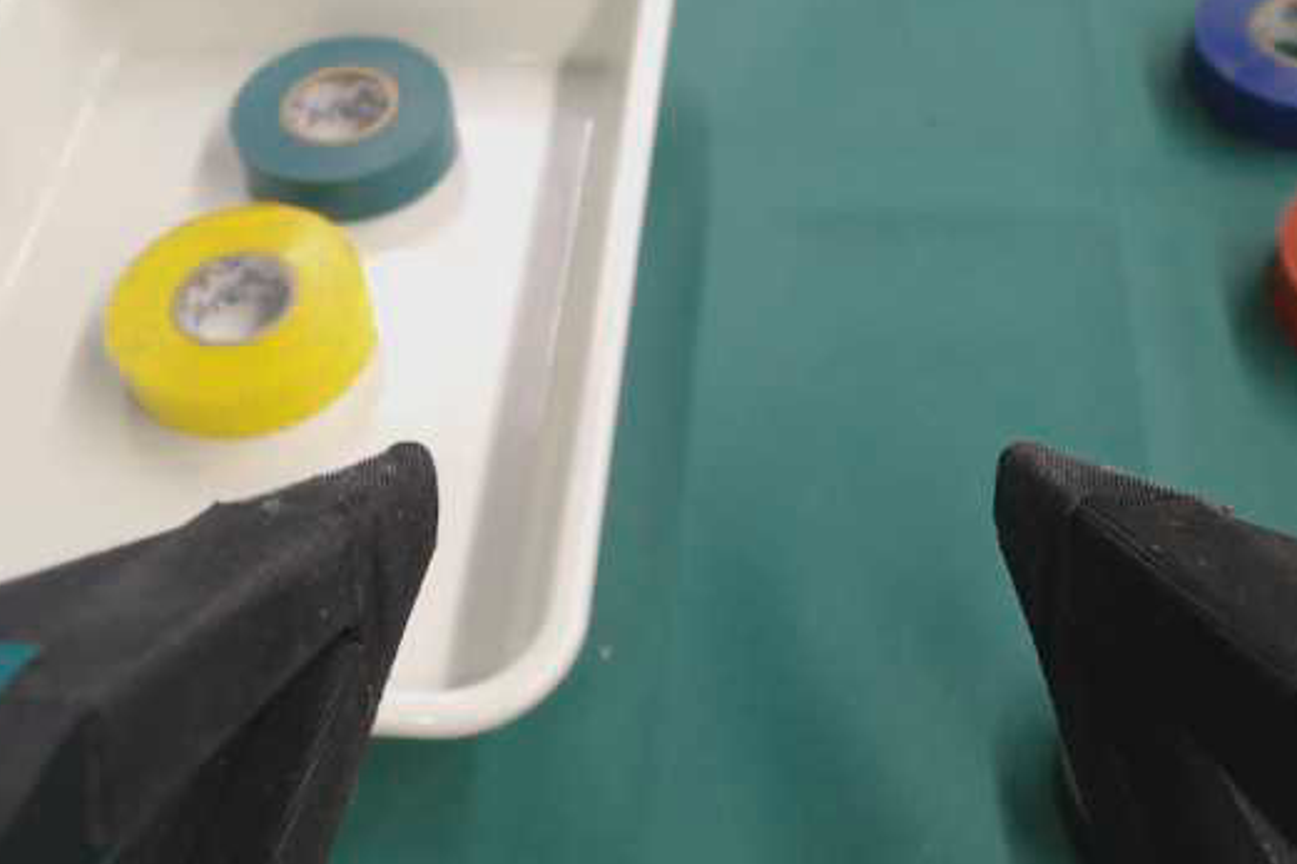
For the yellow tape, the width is 7.5 cm.
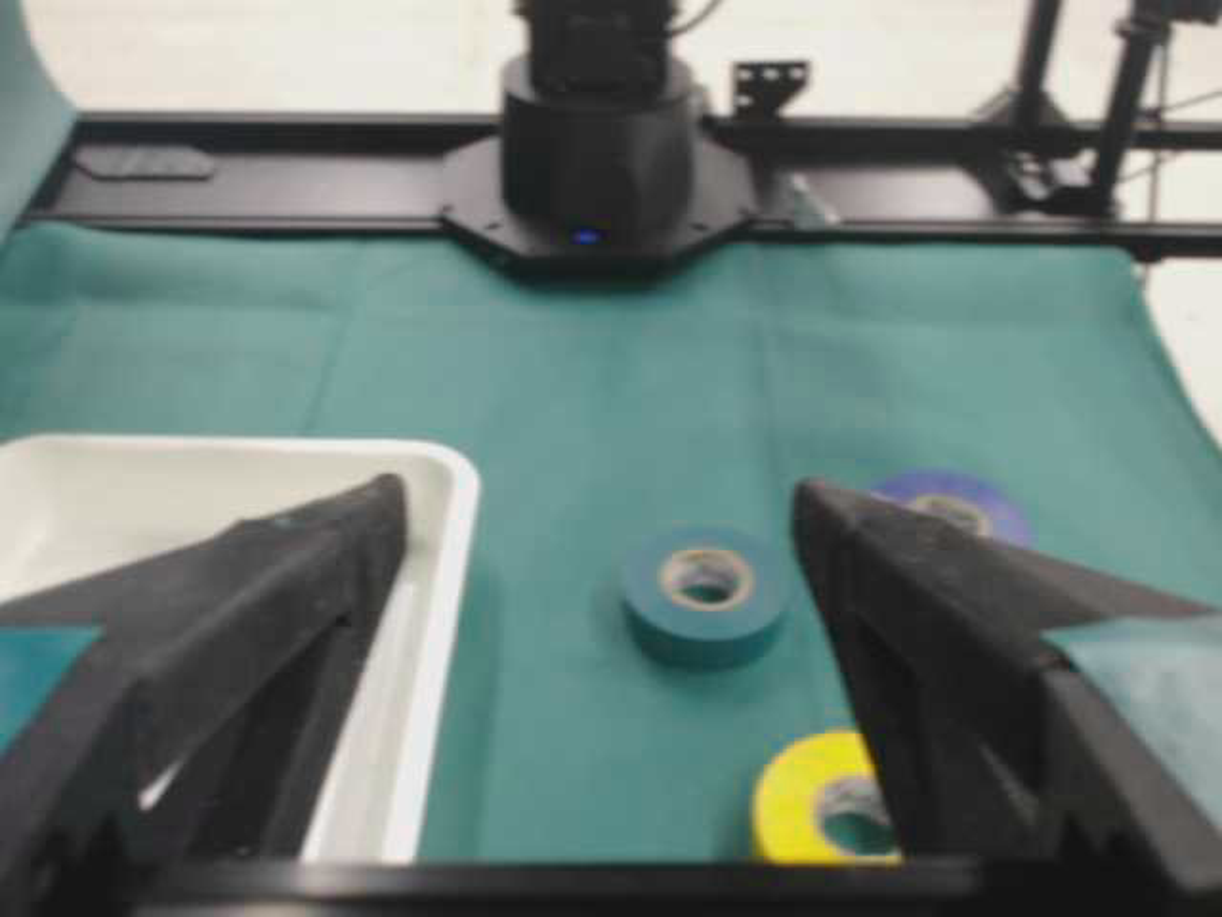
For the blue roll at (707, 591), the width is 6.9 cm.
